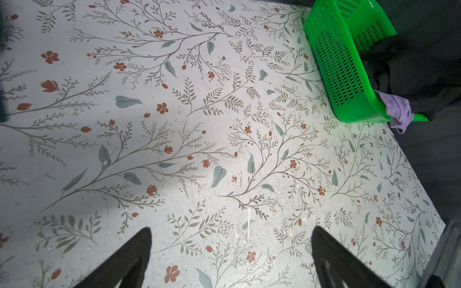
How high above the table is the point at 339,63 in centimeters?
It's 5.7 cm up.
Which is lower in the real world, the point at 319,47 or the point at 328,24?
The point at 319,47 is lower.
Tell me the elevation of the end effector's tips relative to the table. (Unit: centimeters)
The drop is 13.5 cm.
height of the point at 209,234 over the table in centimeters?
Its height is 0.0 cm.
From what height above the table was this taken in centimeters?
It's 23.3 cm up.
